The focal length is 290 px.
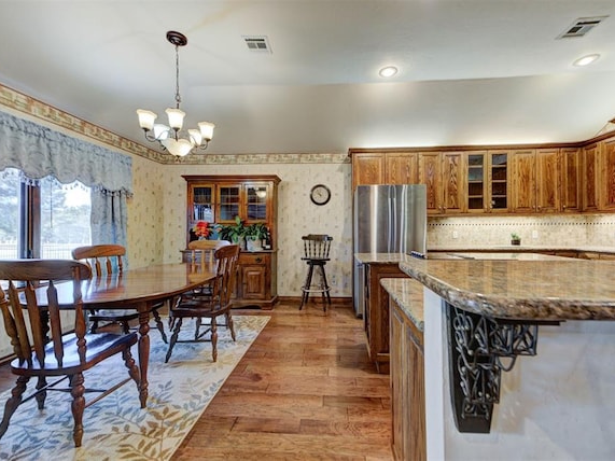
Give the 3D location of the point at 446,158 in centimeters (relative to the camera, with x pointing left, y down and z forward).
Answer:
(-200, -103, 410)

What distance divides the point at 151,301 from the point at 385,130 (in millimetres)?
3483

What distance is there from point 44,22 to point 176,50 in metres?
0.88

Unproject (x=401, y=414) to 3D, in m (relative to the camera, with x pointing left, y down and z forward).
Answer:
(-0.40, 0.78, 1.22)

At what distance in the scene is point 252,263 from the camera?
4.27 m

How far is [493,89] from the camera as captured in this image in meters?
3.27

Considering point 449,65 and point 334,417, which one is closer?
point 334,417

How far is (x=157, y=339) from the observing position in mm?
3105

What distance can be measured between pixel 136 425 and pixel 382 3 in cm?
305

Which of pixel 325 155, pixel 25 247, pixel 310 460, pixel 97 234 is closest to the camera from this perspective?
pixel 310 460

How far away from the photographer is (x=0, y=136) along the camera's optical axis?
8.31 ft

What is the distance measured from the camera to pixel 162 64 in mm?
2730

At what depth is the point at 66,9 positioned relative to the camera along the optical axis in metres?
2.11

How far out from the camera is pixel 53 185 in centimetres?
323

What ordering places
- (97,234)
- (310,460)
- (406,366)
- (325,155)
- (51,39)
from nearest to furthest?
(406,366) → (310,460) → (51,39) → (97,234) → (325,155)

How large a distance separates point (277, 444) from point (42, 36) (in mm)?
3376

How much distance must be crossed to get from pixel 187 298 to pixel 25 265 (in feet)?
5.75

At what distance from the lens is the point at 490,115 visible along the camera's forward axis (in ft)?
12.0

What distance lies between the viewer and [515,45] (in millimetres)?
2262

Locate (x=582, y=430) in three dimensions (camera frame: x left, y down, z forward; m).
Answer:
(-0.66, 0.48, 0.67)

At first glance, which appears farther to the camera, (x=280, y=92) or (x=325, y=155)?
(x=325, y=155)

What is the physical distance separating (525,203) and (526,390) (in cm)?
422

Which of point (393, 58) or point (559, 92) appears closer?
point (393, 58)
